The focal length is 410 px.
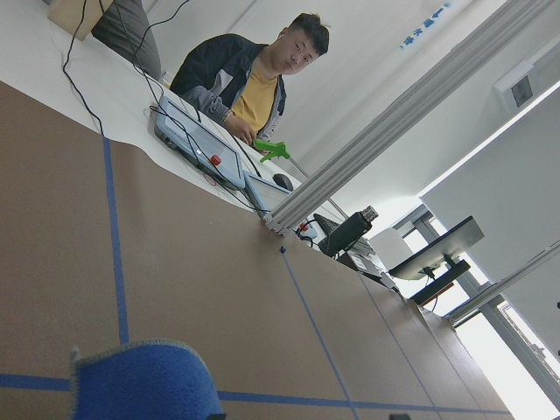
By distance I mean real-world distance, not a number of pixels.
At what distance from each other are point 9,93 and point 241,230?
416 millimetres

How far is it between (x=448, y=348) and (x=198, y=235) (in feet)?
3.755

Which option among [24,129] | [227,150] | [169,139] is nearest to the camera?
[24,129]

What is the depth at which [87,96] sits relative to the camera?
35.45 inches

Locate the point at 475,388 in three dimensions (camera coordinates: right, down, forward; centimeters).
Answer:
(63.8, 57.5, 132.6)

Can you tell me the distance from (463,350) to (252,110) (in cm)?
133.3

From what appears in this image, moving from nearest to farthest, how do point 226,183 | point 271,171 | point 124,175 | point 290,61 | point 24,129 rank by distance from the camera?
point 24,129 < point 124,175 < point 226,183 < point 271,171 < point 290,61

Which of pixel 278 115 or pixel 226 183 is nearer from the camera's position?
pixel 226 183

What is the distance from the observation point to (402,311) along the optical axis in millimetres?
1270

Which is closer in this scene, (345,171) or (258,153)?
(345,171)

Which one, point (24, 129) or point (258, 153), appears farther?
point (258, 153)

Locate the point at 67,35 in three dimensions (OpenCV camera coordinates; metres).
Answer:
(-0.543, -0.452, 1.035)

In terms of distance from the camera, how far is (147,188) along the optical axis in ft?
2.016

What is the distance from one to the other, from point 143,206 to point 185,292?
145mm

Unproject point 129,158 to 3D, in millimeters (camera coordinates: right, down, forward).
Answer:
(-235, -83, 633)

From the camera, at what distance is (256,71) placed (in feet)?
5.981

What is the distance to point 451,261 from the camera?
151.6cm

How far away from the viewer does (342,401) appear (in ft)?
2.074

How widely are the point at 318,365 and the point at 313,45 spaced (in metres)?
1.432

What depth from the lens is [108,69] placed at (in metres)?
1.082

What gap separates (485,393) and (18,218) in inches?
58.80

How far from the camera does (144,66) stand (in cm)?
131.4

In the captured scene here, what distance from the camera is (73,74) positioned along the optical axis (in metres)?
0.916
